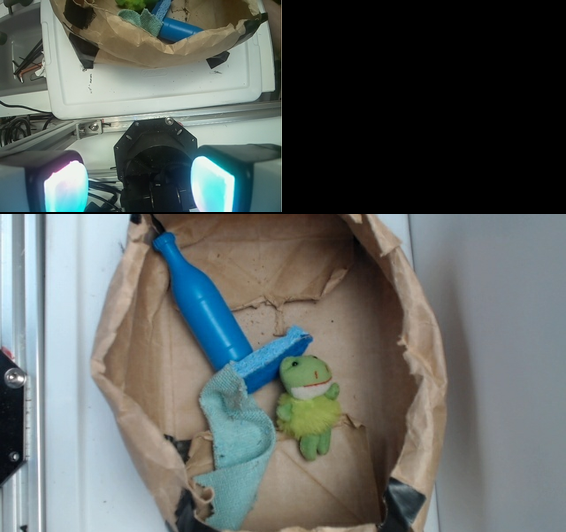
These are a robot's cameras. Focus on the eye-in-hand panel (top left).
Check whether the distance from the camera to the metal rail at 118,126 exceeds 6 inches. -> yes
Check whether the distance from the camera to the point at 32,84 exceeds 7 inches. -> yes
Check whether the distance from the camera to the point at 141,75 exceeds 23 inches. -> no
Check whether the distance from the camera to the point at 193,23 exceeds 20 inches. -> no
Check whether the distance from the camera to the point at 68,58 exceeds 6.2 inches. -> yes
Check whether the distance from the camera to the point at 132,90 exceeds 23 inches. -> no
